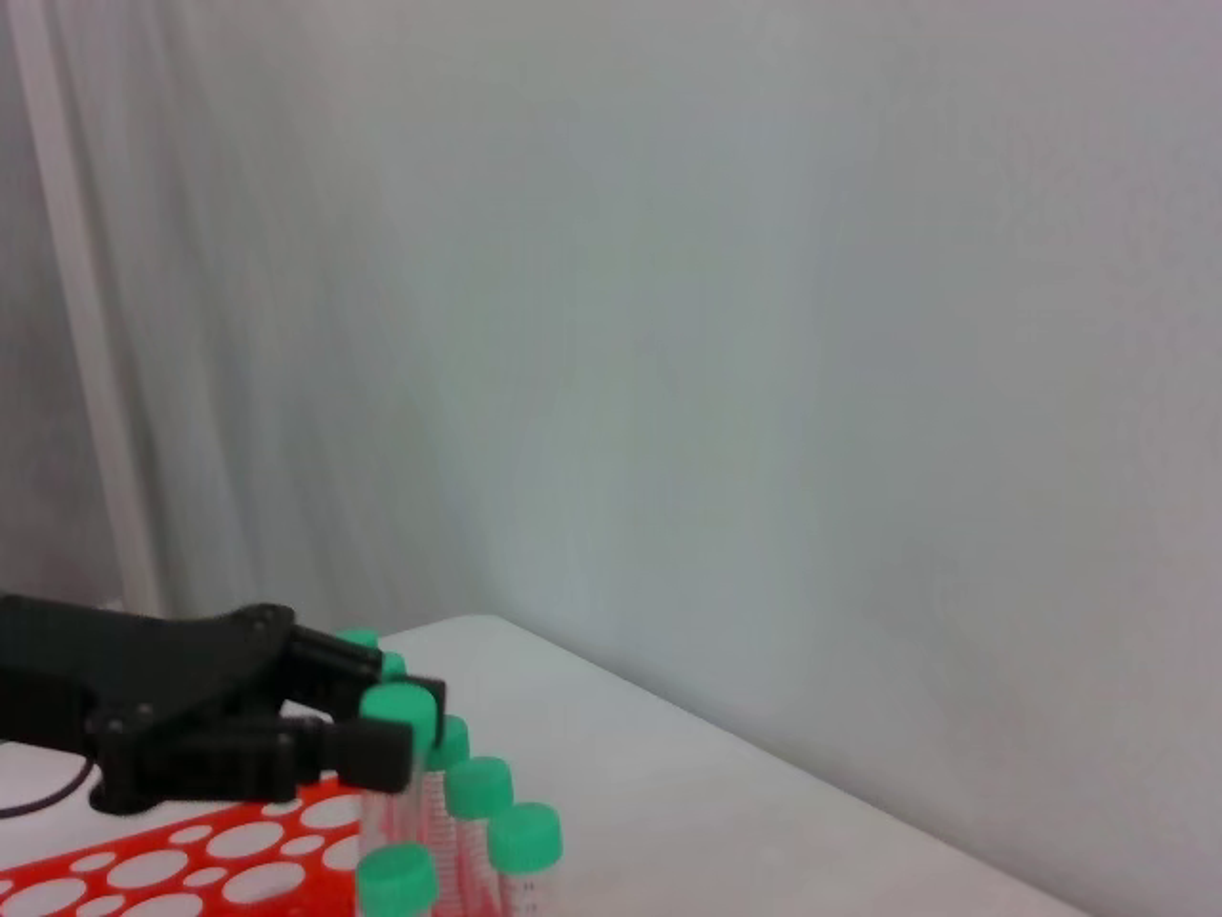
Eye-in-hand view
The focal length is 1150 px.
camera depth of the green cap at 478,782 (inches): 14
